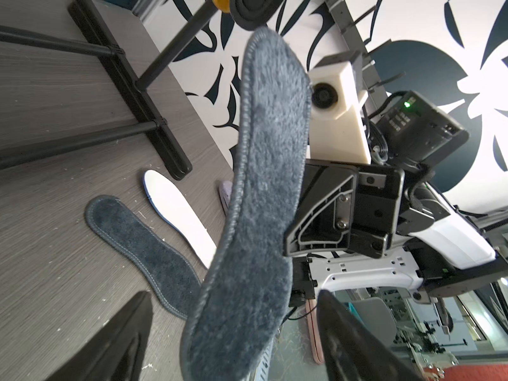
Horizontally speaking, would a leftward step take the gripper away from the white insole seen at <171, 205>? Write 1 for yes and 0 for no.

0

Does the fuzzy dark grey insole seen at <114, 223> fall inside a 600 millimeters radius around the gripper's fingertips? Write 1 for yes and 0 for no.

1

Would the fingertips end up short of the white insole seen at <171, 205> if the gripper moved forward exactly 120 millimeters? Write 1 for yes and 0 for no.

1

